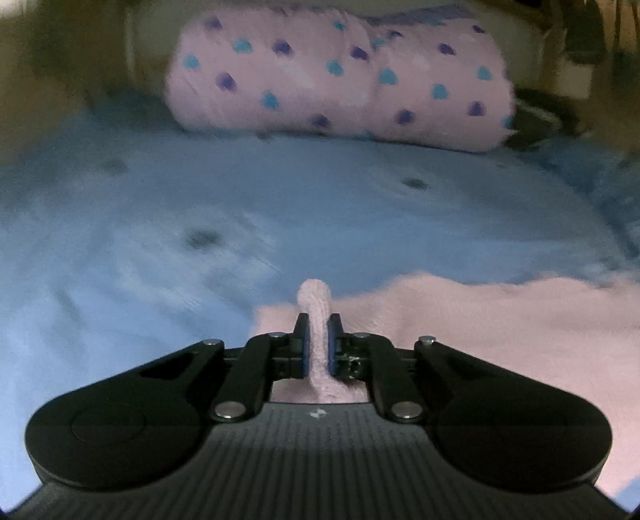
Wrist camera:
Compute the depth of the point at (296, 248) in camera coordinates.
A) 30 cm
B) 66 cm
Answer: A
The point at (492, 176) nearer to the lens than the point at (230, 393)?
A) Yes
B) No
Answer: B
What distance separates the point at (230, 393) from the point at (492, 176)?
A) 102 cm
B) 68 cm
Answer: B
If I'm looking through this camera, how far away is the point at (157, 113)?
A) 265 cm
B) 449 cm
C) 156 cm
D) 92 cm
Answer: D
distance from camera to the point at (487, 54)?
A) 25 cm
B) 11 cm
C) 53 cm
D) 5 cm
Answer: C
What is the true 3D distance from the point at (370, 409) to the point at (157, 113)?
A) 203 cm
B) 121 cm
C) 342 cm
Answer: B
